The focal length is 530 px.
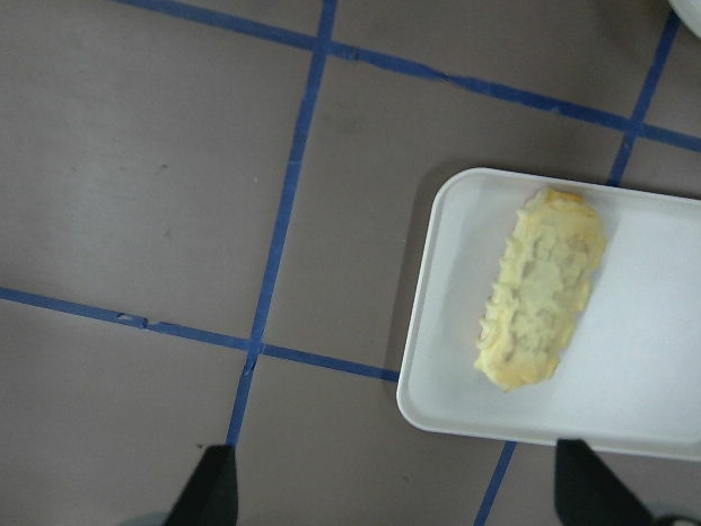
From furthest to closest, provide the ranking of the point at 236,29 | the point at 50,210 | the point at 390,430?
1. the point at 390,430
2. the point at 50,210
3. the point at 236,29

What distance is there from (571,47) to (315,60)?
18.1cm

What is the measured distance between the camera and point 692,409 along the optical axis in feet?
1.476

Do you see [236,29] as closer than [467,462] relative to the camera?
Yes

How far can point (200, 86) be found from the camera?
37.4cm

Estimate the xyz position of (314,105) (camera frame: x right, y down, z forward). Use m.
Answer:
(-0.026, -0.113, 0.379)

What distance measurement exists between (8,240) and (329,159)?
0.836ft

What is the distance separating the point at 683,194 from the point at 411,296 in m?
0.222

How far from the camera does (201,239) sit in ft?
1.329

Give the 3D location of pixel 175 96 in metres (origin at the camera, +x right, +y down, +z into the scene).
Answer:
(-0.125, -0.119, 0.376)

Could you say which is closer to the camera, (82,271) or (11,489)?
(82,271)

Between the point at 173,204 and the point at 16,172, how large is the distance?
0.382 feet

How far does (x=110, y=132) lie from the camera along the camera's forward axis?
38.2 centimetres

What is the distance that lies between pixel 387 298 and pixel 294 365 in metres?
0.096

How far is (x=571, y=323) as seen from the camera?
38.7 cm

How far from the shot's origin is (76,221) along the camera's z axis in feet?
1.312

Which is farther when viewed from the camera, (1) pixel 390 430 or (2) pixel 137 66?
(1) pixel 390 430

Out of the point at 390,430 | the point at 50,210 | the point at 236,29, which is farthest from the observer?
the point at 390,430

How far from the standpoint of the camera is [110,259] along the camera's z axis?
1.340ft

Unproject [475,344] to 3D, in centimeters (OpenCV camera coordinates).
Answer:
(10.3, 6.7, 43.1)

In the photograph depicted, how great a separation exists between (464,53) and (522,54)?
0.041 meters

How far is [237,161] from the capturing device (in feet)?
1.276

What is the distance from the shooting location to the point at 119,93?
37.4 cm
